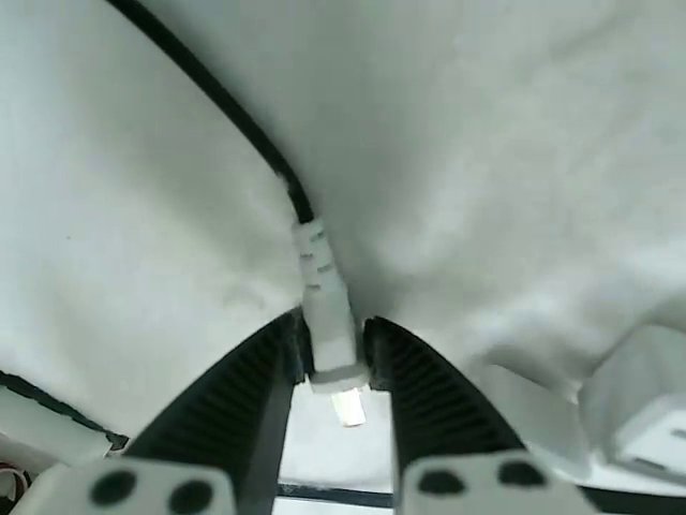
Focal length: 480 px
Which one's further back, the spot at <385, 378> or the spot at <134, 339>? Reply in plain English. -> the spot at <134, 339>
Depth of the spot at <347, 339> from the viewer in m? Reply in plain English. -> About 0.117 m from the camera.
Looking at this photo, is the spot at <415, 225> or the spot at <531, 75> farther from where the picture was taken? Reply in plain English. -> the spot at <415, 225>
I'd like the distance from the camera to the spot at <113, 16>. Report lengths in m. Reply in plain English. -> Roughly 0.088 m from the viewpoint.
